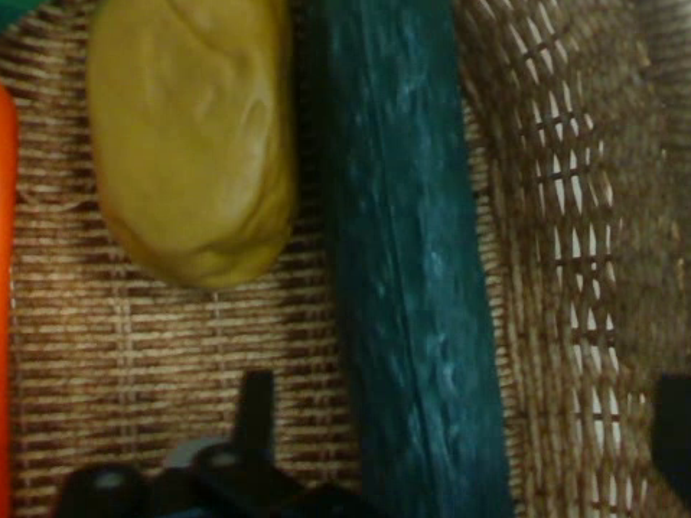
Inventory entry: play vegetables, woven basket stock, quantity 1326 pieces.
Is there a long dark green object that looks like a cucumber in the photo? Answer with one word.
Yes
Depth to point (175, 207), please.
8.7 inches
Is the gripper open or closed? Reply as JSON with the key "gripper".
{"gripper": "open"}
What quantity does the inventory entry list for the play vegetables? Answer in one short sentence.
The entry lists 1326 pieces.
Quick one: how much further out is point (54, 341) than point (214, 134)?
1.9 inches
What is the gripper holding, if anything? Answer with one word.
Nothing
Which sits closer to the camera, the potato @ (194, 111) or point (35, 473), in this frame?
The potato @ (194, 111)
